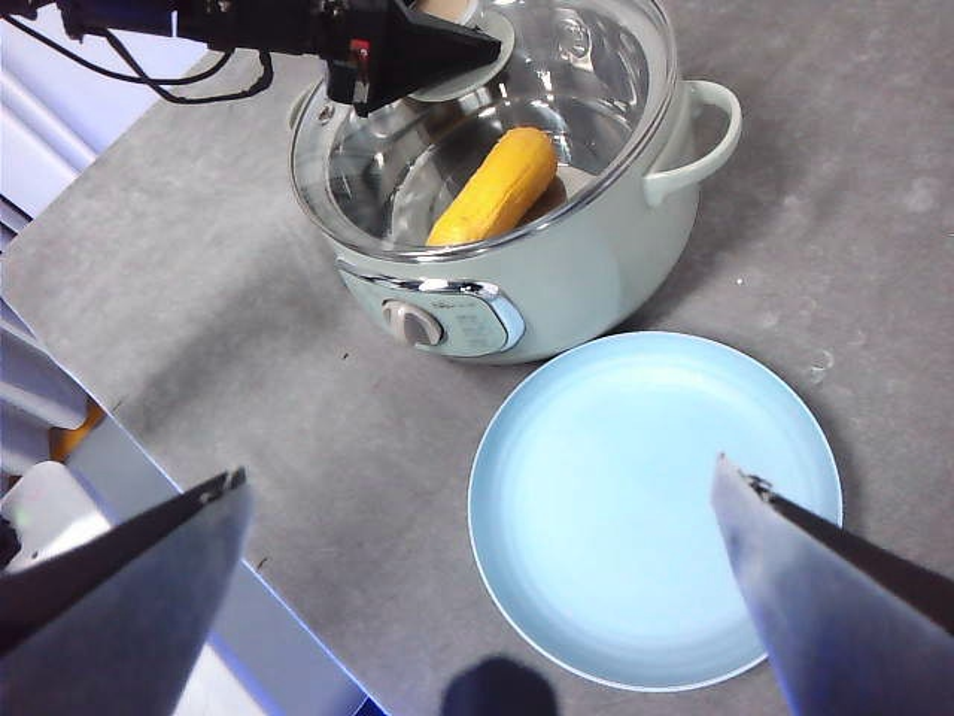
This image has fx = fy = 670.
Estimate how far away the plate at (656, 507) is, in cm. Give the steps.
True size ≈ 20.0 cm
Edges: (557, 663), (736, 349)
Size in pixels = √((736 − 557)² + (663 − 349)²) = 361 px
Distance = focal length × true size / size in pixels = 670 × 20.0 / 361 = 37.1 cm
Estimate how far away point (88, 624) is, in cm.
8.3
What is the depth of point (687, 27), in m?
0.57
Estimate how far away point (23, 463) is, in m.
1.47
